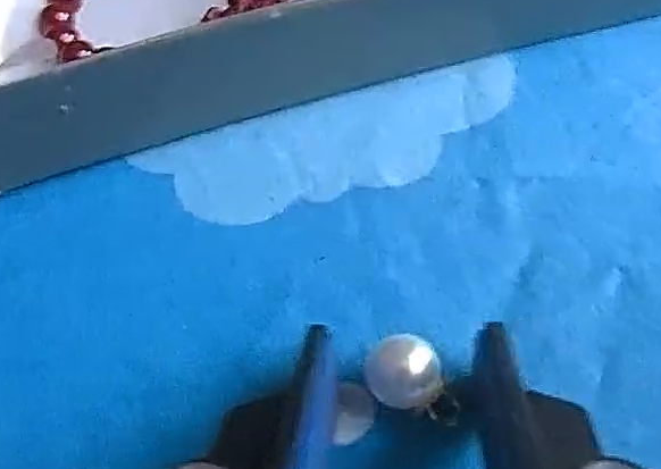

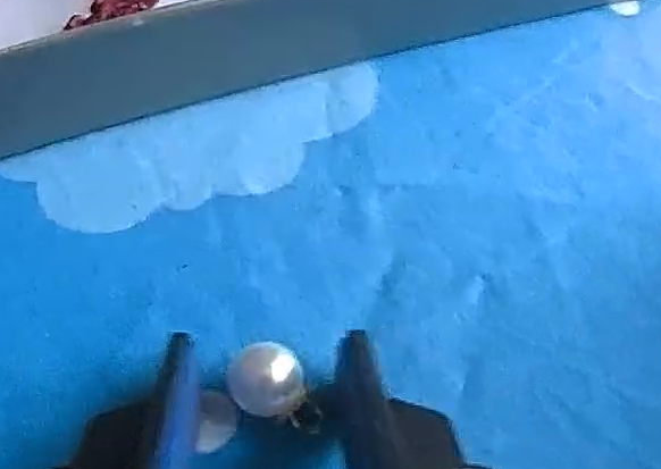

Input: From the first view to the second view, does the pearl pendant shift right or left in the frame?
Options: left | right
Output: left
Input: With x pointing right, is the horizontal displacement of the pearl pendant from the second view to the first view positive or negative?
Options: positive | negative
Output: positive
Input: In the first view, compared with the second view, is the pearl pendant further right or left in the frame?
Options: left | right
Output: right
